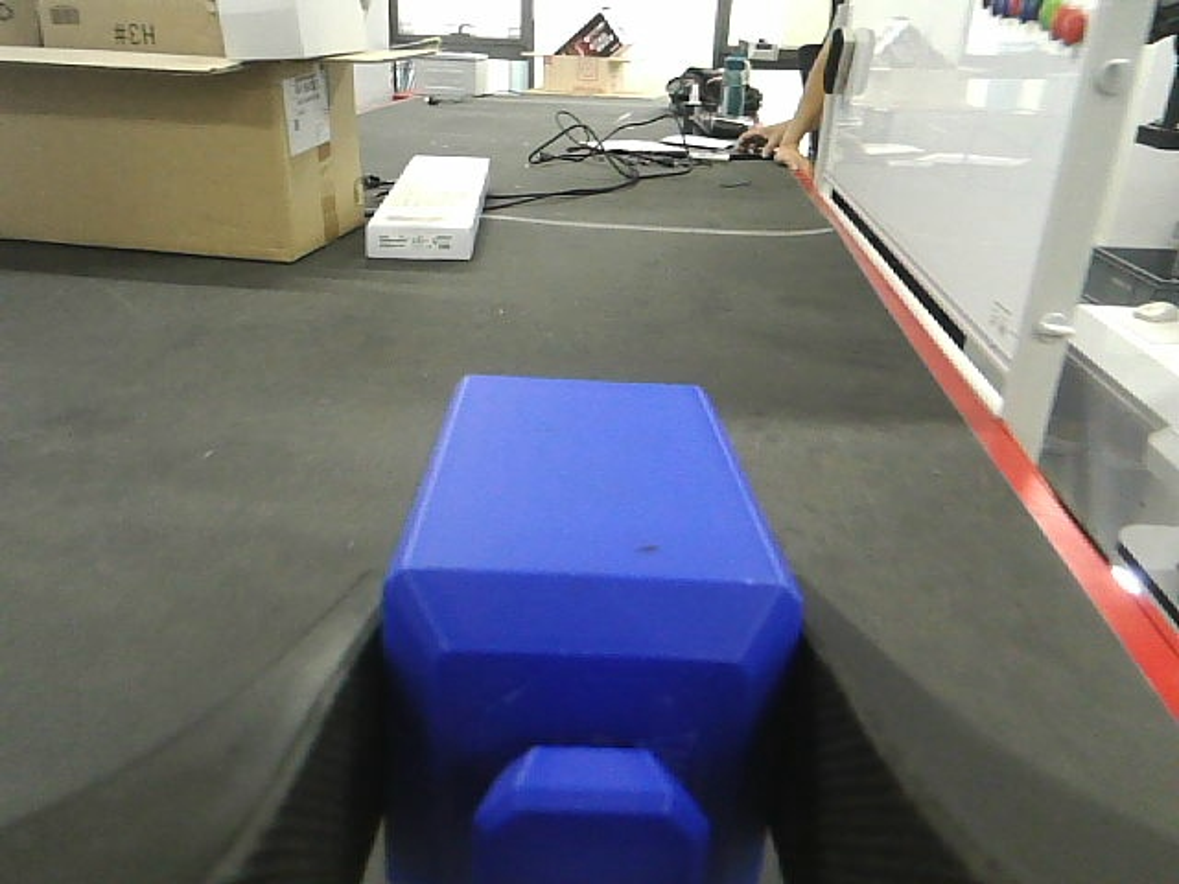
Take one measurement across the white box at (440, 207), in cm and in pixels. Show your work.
Physical span ≈ 14.2 cm
Edge pixels: (383, 205), (482, 209)
Span in the image = sqrt((482 - 383)^2 + (209 - 205)^2) = 99 px
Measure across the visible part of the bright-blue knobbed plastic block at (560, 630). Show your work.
Physical span ≈ 4.6 cm
Edge pixels: (384, 630), (798, 630)
Span in the image = 798 - 384 = 414 px
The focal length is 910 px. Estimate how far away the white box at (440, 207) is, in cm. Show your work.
Distance from the camera = focal length * physical span / span in the image = 910 * 14.2 / 99 = 130.5 cm
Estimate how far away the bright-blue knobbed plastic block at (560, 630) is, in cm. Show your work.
Distance from the camera = focal length * physical span / span in the image = 910 * 4.6 / 414 = 10.1 cm
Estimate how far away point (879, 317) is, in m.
1.06
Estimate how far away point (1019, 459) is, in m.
0.73
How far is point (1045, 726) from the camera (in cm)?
45.5
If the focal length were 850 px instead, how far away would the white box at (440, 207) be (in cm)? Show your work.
Distance from the camera = focal length * physical span / span in the image = 850 * 14.2 / 99 = 121.9 cm
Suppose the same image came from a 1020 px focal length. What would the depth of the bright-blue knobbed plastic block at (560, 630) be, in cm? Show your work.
Distance from the camera = focal length * physical span / span in the image = 1020 * 4.6 / 414 = 11.3 cm
